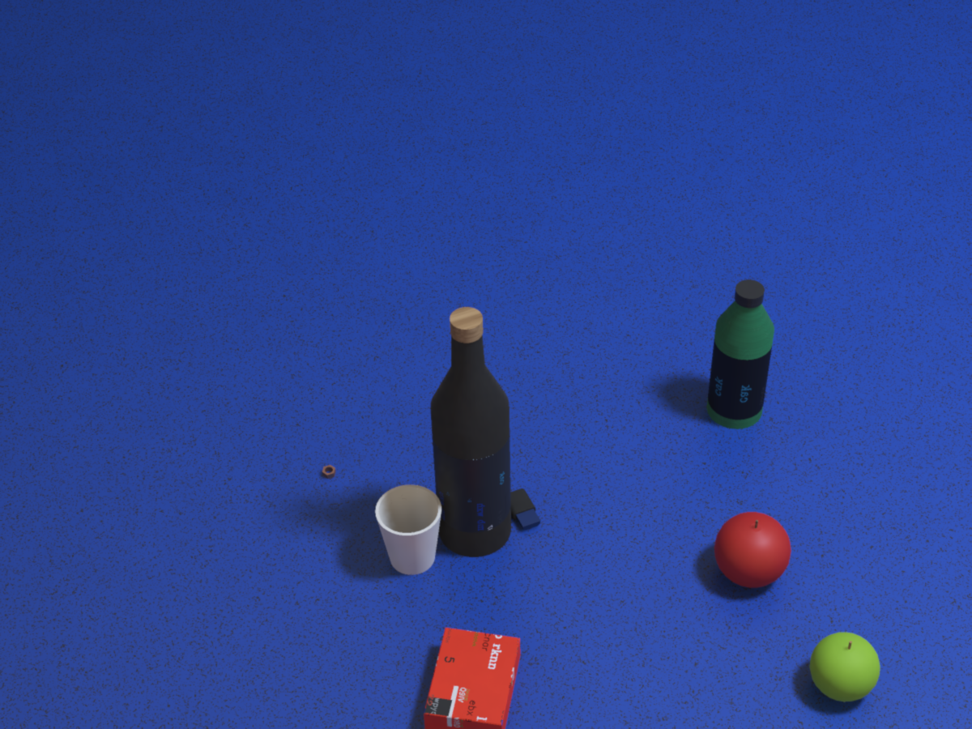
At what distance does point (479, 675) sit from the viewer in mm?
1489

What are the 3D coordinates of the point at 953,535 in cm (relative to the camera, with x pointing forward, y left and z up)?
(163.4, -48.3, -17.6)

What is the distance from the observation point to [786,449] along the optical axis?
1.722 m

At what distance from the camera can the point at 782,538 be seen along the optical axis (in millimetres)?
1559

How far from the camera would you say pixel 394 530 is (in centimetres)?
155.7

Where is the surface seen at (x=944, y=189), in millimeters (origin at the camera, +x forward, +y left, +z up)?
(2034, -589, 224)

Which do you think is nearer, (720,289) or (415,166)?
(720,289)

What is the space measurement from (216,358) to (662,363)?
51.7 centimetres

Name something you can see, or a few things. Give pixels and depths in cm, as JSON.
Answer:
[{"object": "cup", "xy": [410, 517], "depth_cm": 162.2}, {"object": "bottle", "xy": [471, 445], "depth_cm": 150.7}]

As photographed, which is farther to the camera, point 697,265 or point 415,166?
point 415,166

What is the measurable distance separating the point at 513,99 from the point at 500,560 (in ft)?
2.648

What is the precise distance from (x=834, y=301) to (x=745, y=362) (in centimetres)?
26.8

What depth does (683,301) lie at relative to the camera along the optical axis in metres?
1.894

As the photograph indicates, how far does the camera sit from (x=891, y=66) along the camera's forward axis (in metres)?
2.232

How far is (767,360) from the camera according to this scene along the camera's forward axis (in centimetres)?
168.8

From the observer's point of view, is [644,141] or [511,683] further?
[644,141]

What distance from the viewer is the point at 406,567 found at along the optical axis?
160.2cm

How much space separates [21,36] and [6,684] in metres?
1.149
